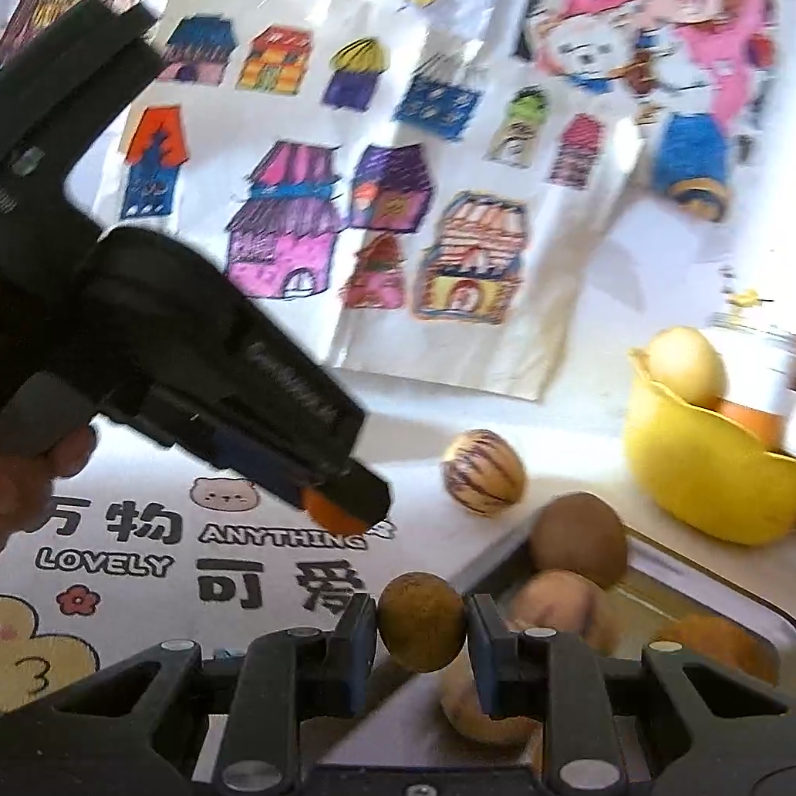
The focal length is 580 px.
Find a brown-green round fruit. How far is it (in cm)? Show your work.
Pixel: (419, 621)
Opposite edges: (417, 571), (425, 672)
Size in pixels = √((425 − 417)² + (672 − 571)²) = 101 px
Physical size ≈ 2.5 cm
Depth = focal length × physical size / size in pixels = 580 × 2.5 / 101 = 14.4 cm
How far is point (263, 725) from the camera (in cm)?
6.6
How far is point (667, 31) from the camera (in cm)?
33.5
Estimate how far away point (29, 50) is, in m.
0.08
